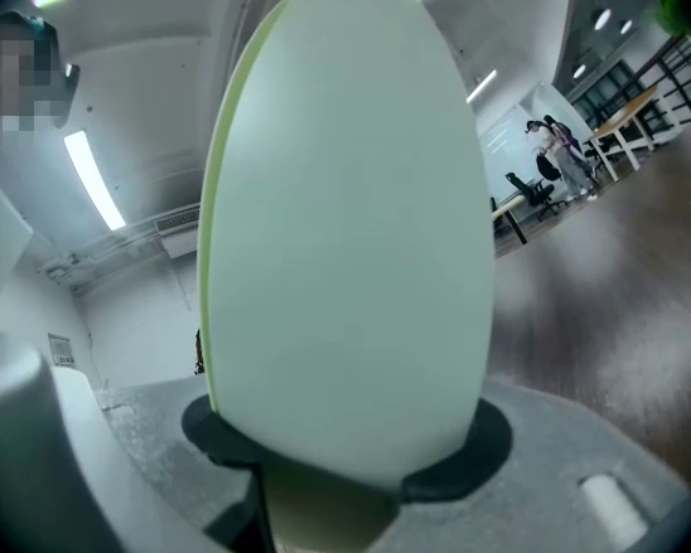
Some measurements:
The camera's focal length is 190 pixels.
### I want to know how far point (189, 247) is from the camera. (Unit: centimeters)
251.1

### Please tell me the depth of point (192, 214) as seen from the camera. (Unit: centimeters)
217.4

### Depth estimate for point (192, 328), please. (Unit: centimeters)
239.6

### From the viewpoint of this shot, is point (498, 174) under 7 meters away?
Yes

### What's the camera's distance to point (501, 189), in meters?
3.688

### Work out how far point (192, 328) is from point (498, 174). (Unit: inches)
276.0

